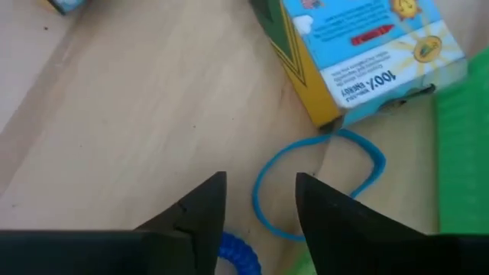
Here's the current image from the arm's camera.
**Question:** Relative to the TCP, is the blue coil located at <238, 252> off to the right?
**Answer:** No

